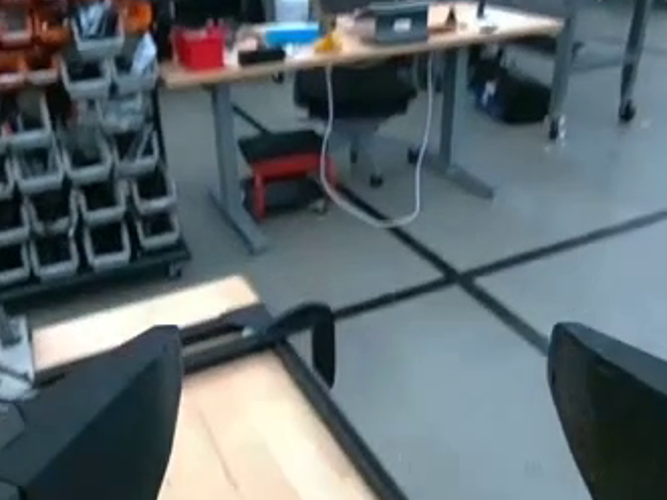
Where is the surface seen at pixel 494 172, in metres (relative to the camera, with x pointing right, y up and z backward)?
(0.820, 0.399, -3.389)

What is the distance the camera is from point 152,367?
0.089 meters

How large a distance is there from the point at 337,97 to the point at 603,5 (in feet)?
12.540

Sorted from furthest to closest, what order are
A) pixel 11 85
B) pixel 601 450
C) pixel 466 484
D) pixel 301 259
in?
pixel 301 259 > pixel 11 85 > pixel 466 484 > pixel 601 450

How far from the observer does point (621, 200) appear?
10.082 ft

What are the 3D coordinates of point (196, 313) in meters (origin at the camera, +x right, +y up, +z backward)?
(-0.187, -0.086, -0.881)

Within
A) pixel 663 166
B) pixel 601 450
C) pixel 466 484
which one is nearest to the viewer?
pixel 601 450

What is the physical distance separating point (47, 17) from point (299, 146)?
3.919 feet

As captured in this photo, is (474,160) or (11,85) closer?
(11,85)

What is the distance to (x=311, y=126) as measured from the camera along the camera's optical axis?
3.310m

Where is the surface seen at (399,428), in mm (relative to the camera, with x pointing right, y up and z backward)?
(182, -496, -1840)

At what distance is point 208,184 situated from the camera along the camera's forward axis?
3276 mm

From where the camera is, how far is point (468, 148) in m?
3.658

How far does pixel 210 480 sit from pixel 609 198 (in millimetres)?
2862

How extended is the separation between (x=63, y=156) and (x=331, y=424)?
5.938ft

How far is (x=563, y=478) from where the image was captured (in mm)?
1684

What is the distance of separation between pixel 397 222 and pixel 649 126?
6.334 feet

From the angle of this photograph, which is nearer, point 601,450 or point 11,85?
point 601,450

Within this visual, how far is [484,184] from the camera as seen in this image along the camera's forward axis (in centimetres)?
315.3

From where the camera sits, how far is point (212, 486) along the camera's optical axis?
25.30 inches

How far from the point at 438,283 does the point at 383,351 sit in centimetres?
46.4

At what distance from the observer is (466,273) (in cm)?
255.8

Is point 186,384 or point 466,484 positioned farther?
point 466,484
